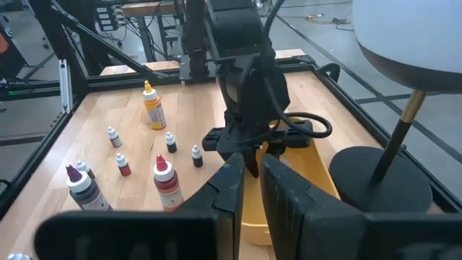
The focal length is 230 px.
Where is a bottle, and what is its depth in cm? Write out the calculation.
Location: (153, 105)
Edge pixels: (146, 81), (160, 128)
Apparent size = sqrt((160 - 146)^2 + (128 - 81)^2) = 49 px
True size: about 11.5 cm
Distance = focal length * true size / apparent size = 230 * 11.5 / 49 = 54.0 cm
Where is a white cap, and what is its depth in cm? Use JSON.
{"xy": [169, 136], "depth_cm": 49.1}
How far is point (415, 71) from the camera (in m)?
0.227
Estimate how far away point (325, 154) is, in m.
0.476
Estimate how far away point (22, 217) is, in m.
0.389
